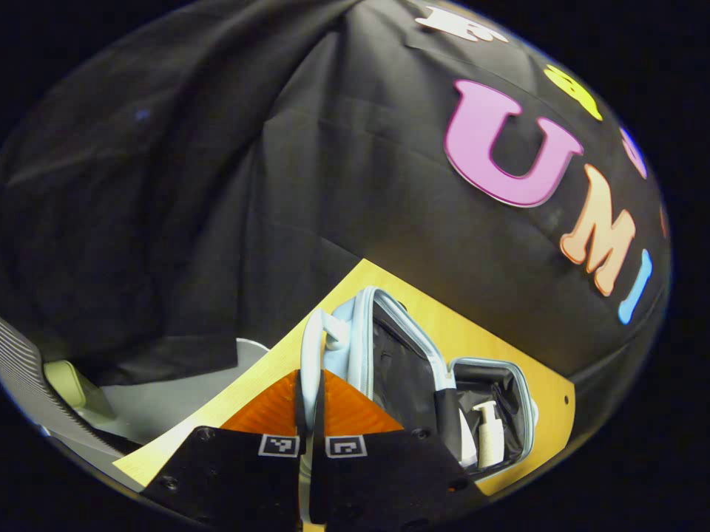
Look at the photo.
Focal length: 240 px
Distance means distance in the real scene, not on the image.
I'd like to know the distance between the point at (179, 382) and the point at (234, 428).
I get 92.9 cm.
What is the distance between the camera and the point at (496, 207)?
Estimated at 46.2 cm.
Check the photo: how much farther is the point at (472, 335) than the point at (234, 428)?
The point at (472, 335) is 50.1 cm farther back.
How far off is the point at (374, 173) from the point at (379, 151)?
Best guess: 6.3 cm.
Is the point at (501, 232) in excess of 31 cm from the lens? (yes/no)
yes
